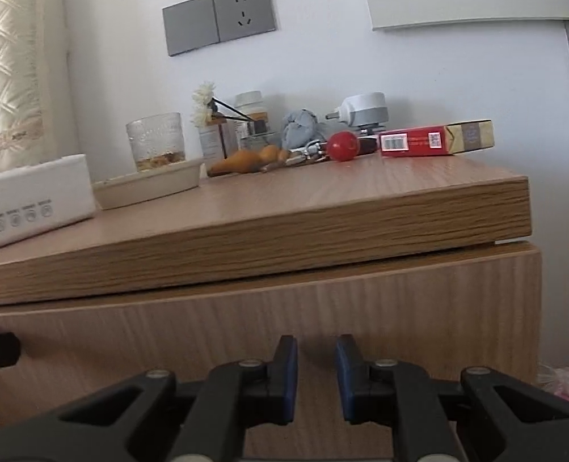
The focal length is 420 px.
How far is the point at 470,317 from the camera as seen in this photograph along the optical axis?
152 millimetres

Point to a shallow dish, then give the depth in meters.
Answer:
(151,185), 0.399 meters

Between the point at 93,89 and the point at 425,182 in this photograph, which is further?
the point at 93,89

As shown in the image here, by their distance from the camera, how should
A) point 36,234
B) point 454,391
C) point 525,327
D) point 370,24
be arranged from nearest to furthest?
point 454,391 → point 525,327 → point 36,234 → point 370,24

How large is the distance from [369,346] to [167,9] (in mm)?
629

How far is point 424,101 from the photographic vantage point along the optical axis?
57.8 cm

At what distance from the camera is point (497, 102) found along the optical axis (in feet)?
1.835

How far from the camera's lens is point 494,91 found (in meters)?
0.556

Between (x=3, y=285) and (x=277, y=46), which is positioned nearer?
(x=3, y=285)

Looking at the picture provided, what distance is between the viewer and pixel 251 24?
1.913 feet

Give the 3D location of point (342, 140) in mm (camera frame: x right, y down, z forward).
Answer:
(54, -85, 387)

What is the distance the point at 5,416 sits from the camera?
0.228 metres

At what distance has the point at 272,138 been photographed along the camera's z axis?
53.7 centimetres

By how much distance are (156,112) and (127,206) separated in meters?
0.298

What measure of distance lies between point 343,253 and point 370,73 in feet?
1.600

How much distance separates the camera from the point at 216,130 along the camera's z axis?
22.63 inches

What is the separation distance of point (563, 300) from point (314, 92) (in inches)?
21.57

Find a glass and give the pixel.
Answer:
(154, 143)

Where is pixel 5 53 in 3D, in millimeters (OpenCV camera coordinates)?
(-442, -280, 513)
